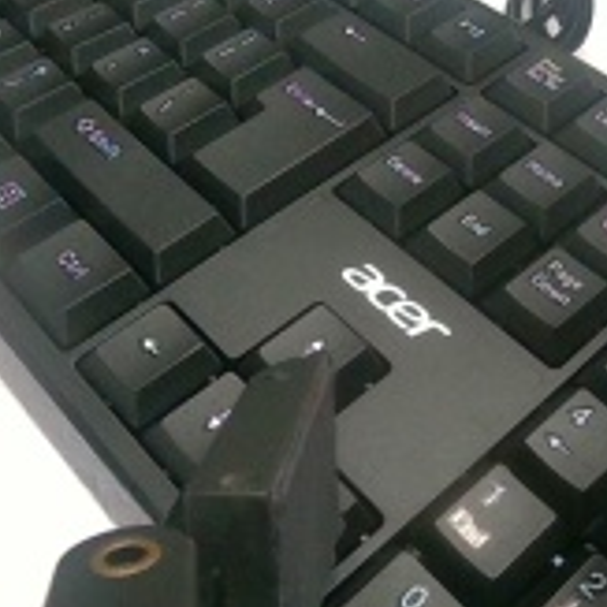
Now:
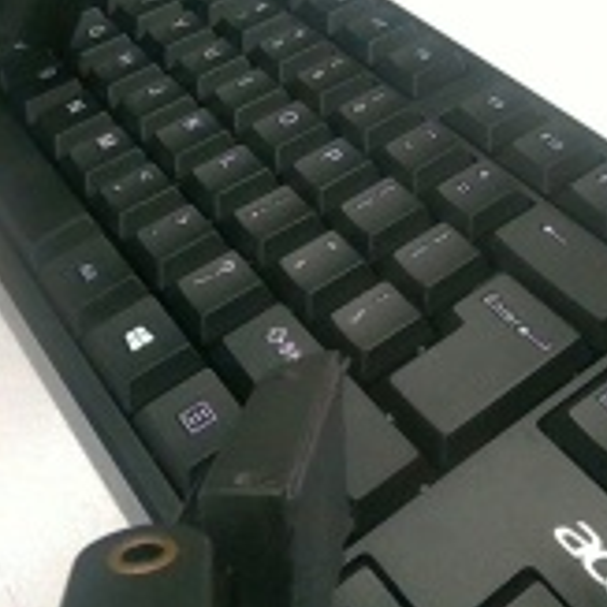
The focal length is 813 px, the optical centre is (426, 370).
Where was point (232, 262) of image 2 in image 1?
[44, 67]
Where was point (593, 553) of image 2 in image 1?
[378, 287]
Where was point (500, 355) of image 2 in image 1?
[298, 131]
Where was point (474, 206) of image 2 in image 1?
[281, 14]
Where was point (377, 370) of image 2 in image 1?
[184, 151]
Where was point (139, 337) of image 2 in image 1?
out of view
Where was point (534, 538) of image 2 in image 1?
[324, 278]
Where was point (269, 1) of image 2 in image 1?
out of view
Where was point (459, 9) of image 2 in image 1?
out of view
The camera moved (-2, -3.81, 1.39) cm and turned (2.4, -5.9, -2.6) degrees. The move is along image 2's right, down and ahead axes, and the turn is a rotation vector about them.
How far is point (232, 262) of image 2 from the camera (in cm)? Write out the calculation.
In image 1: (44, 67)
Lens distortion: small
With the camera's turn undone = (44, 67) rotated by (-2.4, 5.9, 2.6) degrees = (159, 102)
Disparity in y = 102 - 262 = -160 px
Pixels from centre = 102 - 370 = -268 px
Depth = (focal length * move down - pixels from centre * move ahead) / disparity = (813 * (-3.81) - (-268) * 1.39) / (-160) = (-3097.53 - (-372.52)) / (-160) = -2725.01 / (-160) = 17.0 cm
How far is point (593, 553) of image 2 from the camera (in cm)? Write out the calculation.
In image 1: (378, 287)
Lens distortion: small
With the camera's turn undone = (378, 287) rotated by (-2.4, 5.9, 2.6) degrees = (465, 321)
Disparity in y = 321 - 553 = -232 px
Pixels from centre = 321 - 370 = -49 px
Depth = (focal length * move down - pixels from centre * move ahead) / disparity = (813 * (-3.81) - (-49) * 1.39) / (-232) = (-3097.53 - (-68.11)) / (-232) = -3029.42 / (-232) = 13.1 cm
